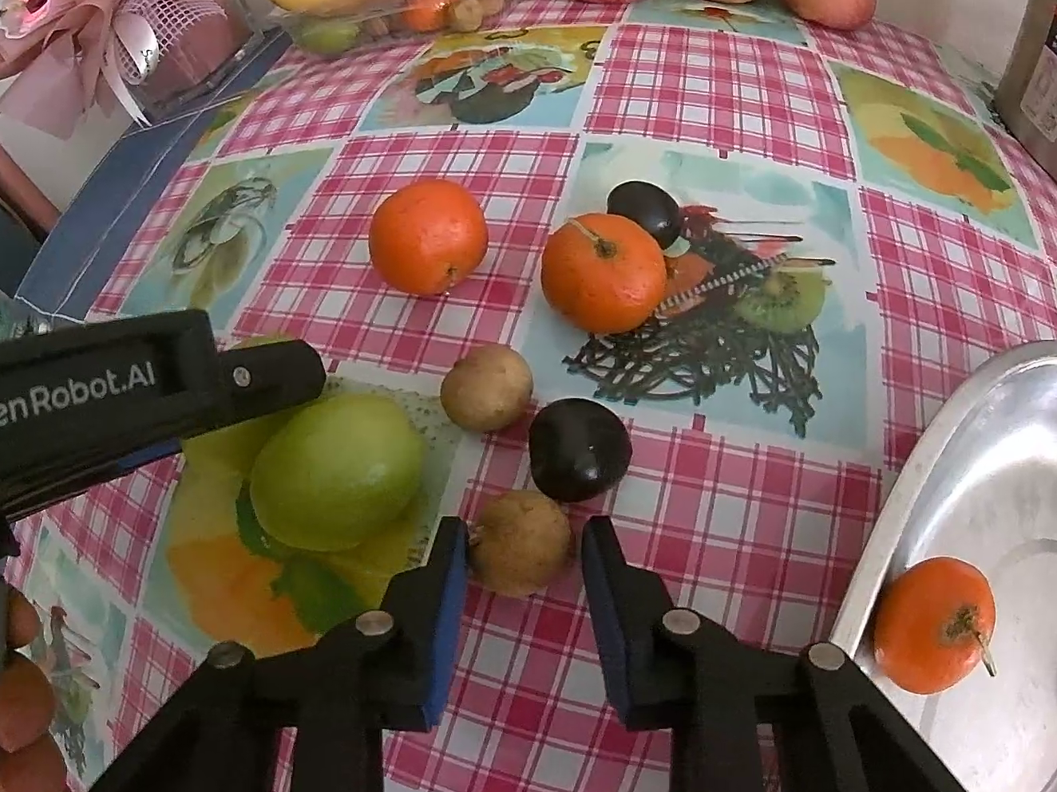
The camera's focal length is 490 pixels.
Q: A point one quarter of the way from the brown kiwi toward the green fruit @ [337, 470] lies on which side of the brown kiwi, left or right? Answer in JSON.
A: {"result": "left"}
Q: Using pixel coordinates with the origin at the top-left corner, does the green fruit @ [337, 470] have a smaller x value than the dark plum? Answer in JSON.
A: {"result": "yes"}
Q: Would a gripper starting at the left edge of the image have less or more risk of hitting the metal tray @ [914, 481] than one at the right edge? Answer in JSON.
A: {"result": "less"}
